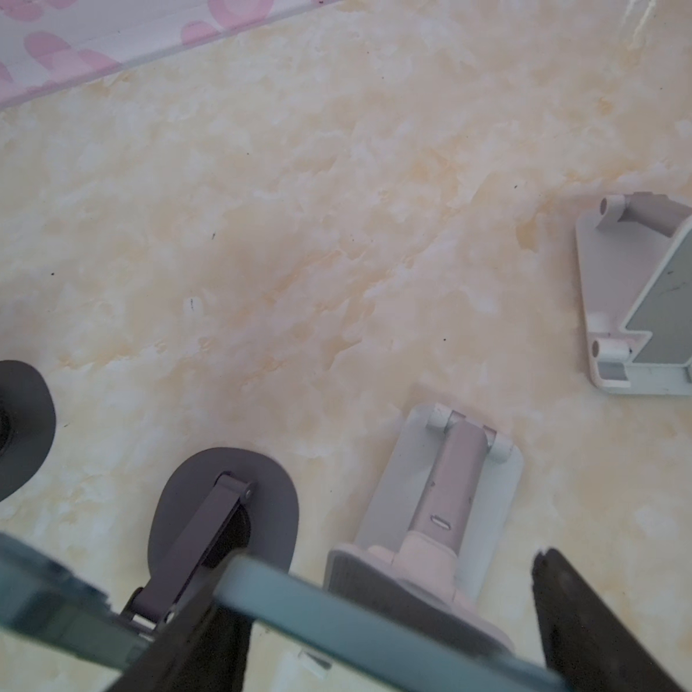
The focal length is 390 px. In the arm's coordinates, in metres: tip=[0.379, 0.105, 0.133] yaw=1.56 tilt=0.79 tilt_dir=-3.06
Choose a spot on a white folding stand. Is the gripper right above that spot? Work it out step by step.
White folding stand: pixel (688, 274)
Spot straight below the gripper: (401, 543)
Gap right in the picture ≈ 0.121 m
Gap up in the picture ≈ 0.096 m
Picture right, in the arm's axes = (cos(yaw), sin(yaw)) = (cos(1.56), sin(1.56)) = (0.011, 1.000)
Picture up, in the arm's axes = (-sin(yaw), cos(yaw)) = (-1.000, 0.011)
Move = gap right * picture right + gap up * picture up = 0.121 * (0.011, 1.000) + 0.096 * (-1.000, 0.011) = (-0.095, 0.122) m
New position = tip + move = (0.379, 0.105) + (-0.095, 0.122) = (0.284, 0.227) m
Length of the move = sqrt((-0.095)^2 + 0.122^2) = 0.155 m
Lined up (within 0.02 m)? 0.155 >= 0.02, so no
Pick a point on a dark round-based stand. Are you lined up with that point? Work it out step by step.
Dark round-based stand: pixel (5, 430)
Spot straight below the gripper: (401, 543)
Gap right in the picture ≈ -0.244 m
Gap up in the picture ≈ 0.052 m
Picture right, in the arm's axes = (cos(yaw), sin(yaw)) = (cos(1.56), sin(1.56)) = (0.011, 1.000)
Picture up, in the arm's axes = (-sin(yaw), cos(yaw)) = (-1.000, 0.011)
Move = gap right * picture right + gap up * picture up = -0.244 * (0.011, 1.000) + 0.052 * (-1.000, 0.011) = (-0.055, -0.243) m
New position = tip + move = (0.379, 0.105) + (-0.055, -0.243) = (0.324, -0.138) m
Length of the move = sqrt((-0.055)^2 + (-0.243)^2) = 0.249 m
Lined up (within 0.02 m)? 0.249 >= 0.02, so no
